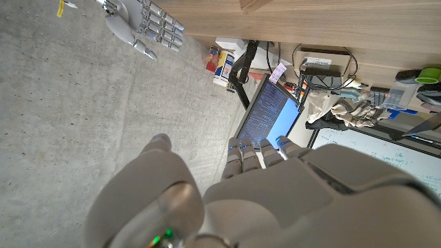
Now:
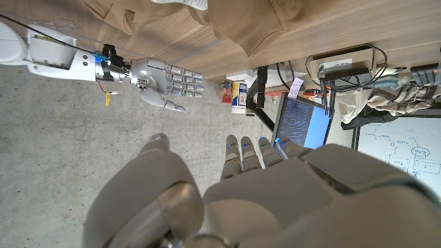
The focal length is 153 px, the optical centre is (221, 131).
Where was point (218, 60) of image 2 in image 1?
[211, 17]
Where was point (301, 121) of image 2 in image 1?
[273, 107]
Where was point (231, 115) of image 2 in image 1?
[211, 85]
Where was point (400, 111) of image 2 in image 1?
[351, 123]
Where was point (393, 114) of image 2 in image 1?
[346, 125]
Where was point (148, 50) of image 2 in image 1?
out of view
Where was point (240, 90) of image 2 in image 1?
[227, 61]
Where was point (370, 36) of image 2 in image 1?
[352, 41]
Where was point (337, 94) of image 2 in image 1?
[310, 93]
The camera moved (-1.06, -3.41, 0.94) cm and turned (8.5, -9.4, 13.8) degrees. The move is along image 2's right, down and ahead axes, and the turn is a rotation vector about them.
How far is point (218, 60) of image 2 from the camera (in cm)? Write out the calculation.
In image 1: (211, 17)
Lens distortion: small, but non-square pixels can throw off triangulation
Depth ≈ 62.3 cm
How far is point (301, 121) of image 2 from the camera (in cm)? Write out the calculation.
In image 1: (273, 107)
Lens distortion: small
With the camera's turn undone = (273, 107) rotated by (-8.5, 9.4, -13.8) degrees = (296, 113)
Disparity in y = 113 - 121 = -8 px, too small to triangulate
Depth ≈ 76.5 cm
